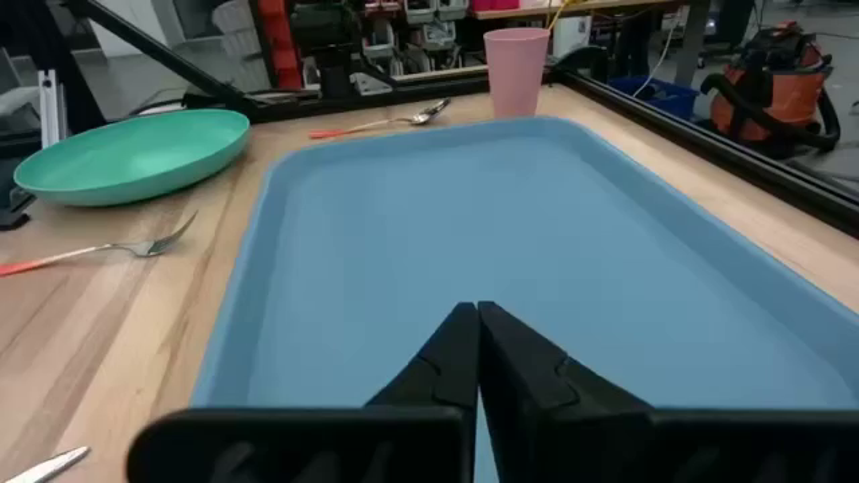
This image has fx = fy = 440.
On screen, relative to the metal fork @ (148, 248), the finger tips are lower.
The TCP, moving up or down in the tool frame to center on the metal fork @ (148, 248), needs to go 3.3 inches down.
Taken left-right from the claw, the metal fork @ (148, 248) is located 10.5 inches left.
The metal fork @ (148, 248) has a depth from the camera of 15.3 inches.
